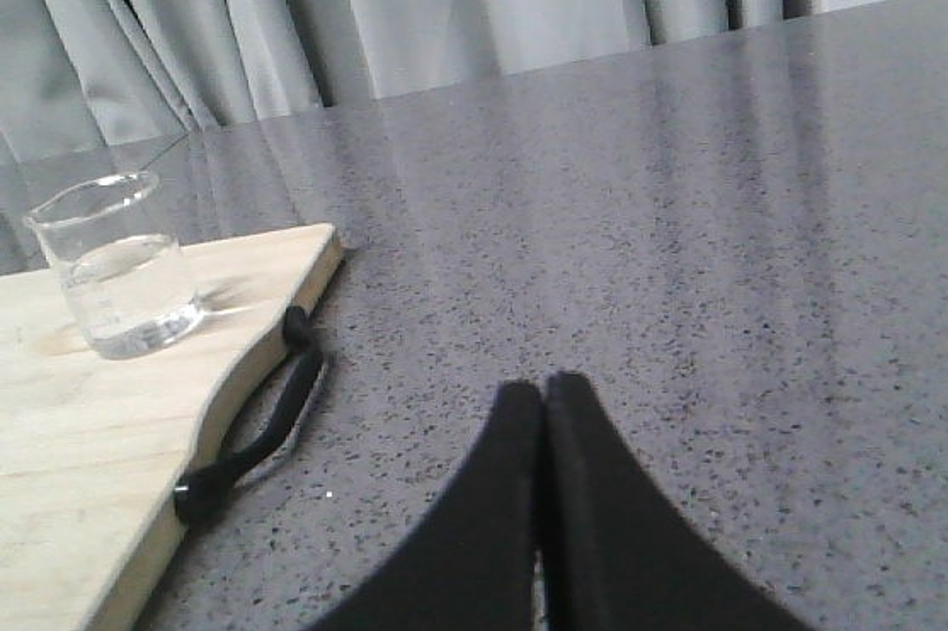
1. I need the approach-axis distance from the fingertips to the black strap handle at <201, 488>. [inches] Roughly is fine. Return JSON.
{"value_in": 4}
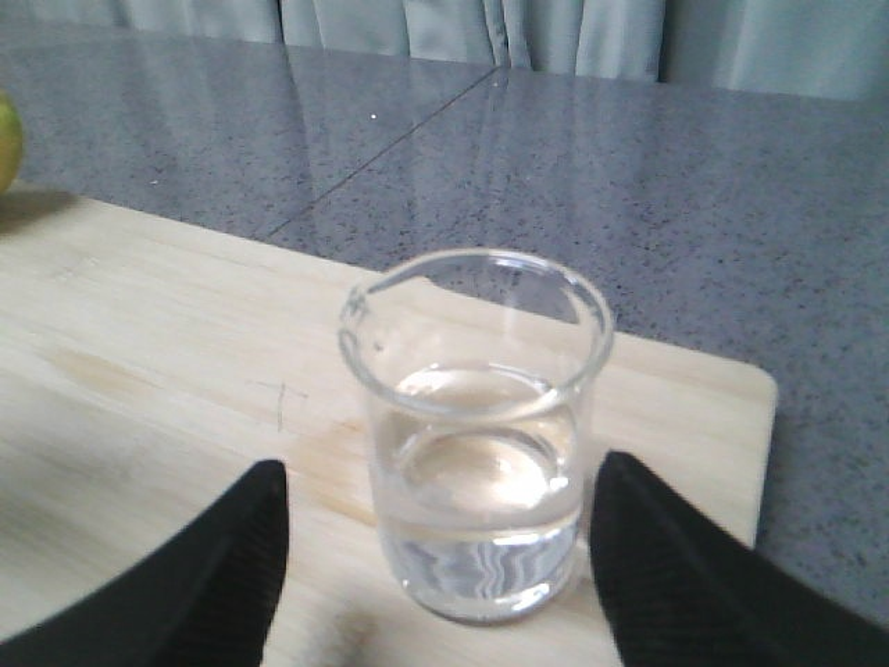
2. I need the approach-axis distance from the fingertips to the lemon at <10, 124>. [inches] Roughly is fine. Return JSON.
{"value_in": 7}
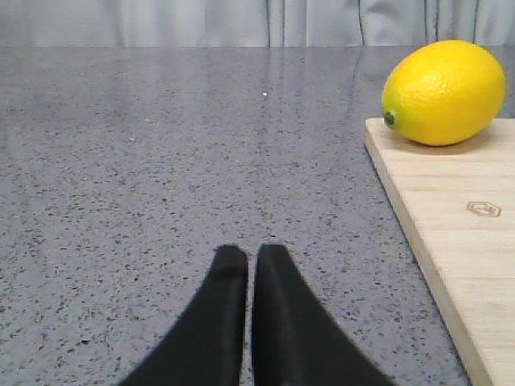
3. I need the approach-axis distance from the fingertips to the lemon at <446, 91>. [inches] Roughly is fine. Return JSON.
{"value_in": 9}
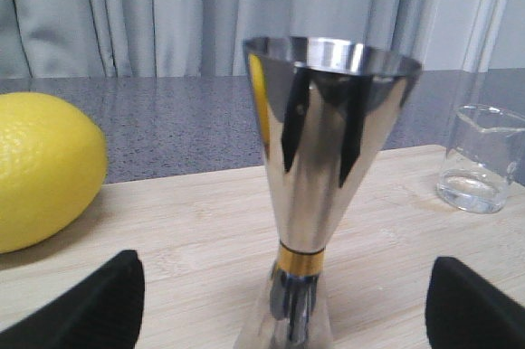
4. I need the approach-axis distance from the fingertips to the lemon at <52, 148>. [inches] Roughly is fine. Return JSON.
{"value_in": 3}
